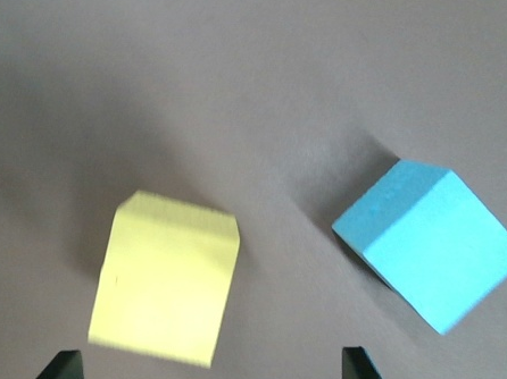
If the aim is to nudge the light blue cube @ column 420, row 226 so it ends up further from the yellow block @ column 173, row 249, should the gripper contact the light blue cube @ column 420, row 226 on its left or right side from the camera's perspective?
left
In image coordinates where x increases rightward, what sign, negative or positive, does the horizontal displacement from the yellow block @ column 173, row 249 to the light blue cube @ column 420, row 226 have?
positive
